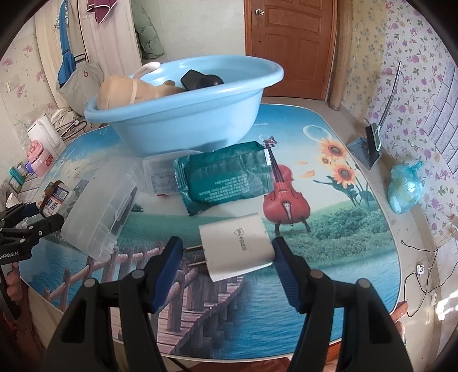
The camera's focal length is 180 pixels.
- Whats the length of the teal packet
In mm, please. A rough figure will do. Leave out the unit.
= 85
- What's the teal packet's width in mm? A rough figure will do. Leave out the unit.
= 46
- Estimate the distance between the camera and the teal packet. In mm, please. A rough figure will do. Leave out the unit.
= 147
